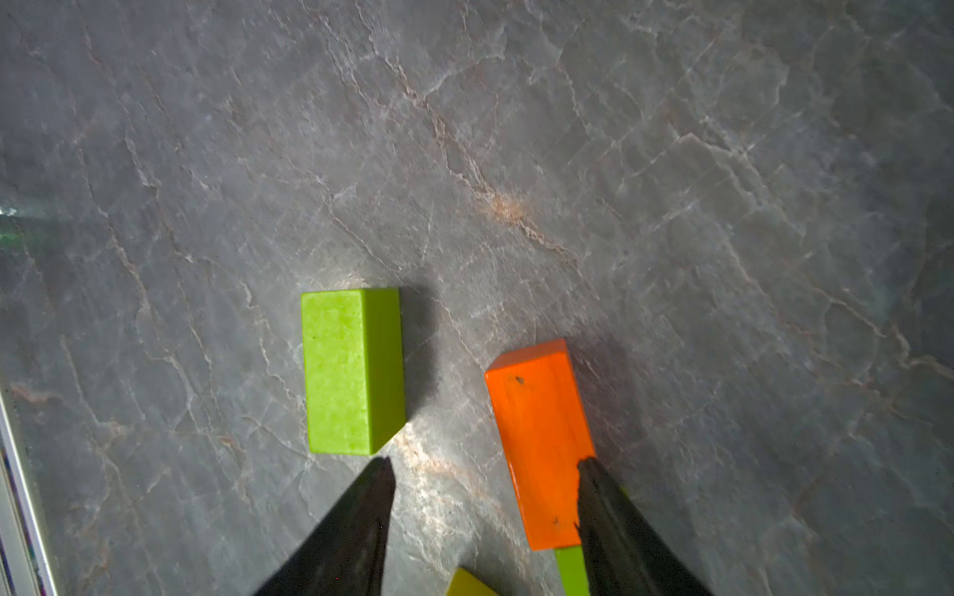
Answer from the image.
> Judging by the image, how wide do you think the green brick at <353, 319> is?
39 mm.
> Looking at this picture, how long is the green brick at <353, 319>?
59 mm.
